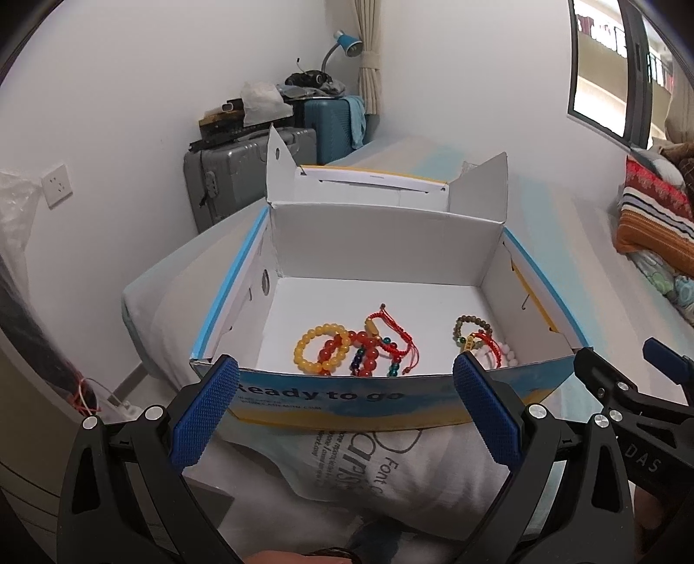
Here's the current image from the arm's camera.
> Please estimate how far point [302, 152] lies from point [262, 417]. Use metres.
0.891
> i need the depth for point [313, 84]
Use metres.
0.877
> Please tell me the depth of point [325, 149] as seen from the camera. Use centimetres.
97.2
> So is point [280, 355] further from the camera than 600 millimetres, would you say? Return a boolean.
False
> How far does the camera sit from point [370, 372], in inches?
10.5
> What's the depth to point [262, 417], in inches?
8.2
